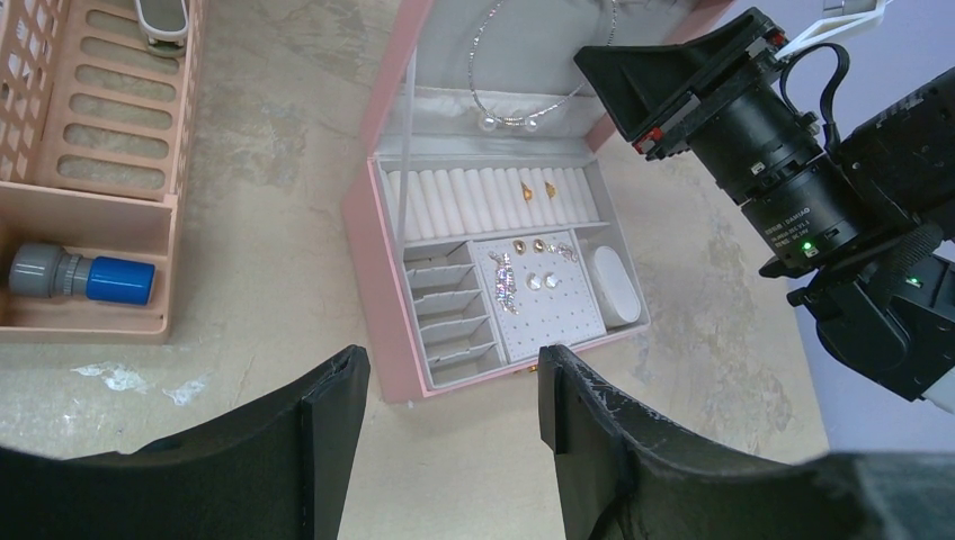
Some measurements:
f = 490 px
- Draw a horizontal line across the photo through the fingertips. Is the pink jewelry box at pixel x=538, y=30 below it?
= no
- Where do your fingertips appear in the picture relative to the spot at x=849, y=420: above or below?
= above
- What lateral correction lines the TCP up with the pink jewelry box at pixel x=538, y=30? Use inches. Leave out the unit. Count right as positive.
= +1.7
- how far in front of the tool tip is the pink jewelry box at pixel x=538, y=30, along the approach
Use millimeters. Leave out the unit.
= 249
